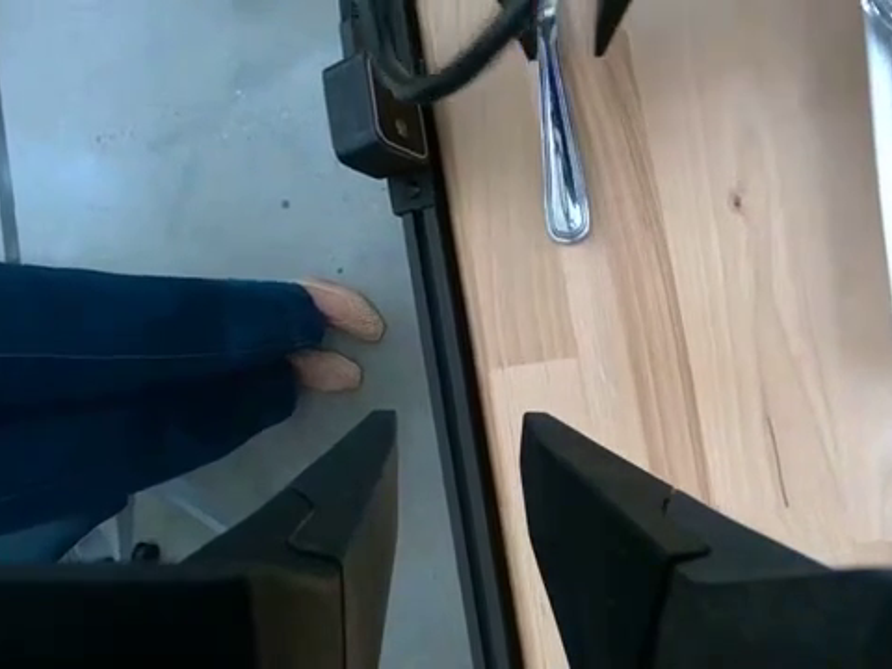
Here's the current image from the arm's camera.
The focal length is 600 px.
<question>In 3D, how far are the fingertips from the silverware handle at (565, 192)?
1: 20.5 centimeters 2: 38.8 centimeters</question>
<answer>1</answer>
